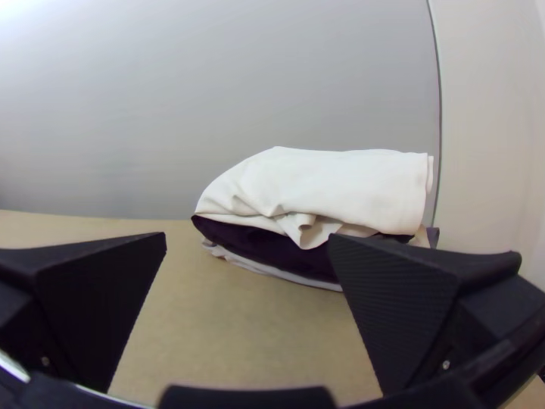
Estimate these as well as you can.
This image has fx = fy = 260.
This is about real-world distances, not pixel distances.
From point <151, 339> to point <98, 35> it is 79.3 cm.
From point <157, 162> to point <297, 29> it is 51.6 cm.
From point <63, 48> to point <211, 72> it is 53.6 cm.
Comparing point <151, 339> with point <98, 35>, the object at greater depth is point <98, 35>.
